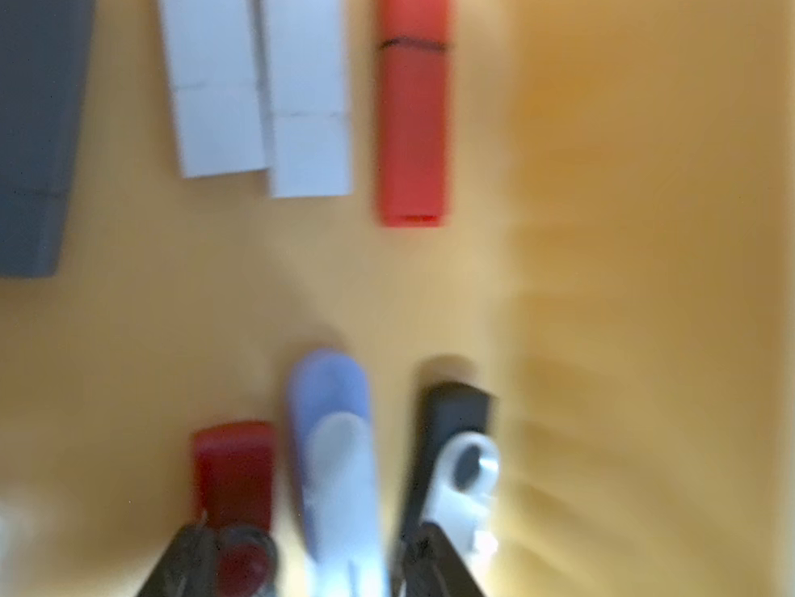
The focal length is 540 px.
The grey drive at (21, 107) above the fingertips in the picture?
Yes.

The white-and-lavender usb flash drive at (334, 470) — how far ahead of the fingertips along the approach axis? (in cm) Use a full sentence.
Looking down the gripper's axis, the fingertips are behind the white-and-lavender usb flash drive at (334, 470) by 2 cm.

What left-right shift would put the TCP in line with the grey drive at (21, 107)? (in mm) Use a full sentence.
I need to move sideways to line up with the grey drive at (21, 107), and the move is 52 mm left.

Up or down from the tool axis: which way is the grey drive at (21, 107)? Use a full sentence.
In the gripper's frame, pointing straight at the grey drive at (21, 107) requires the gripper to move up.

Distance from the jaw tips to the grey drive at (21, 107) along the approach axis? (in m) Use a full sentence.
Along the gripper's pointing direction, the grey drive at (21, 107) lies ahead of the fingertips by 0.03 m.

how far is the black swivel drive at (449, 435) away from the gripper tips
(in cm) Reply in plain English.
Straight-line range from the fingertips to the black swivel drive at (449, 435): 4 cm.

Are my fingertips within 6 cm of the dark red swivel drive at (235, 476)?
Yes.

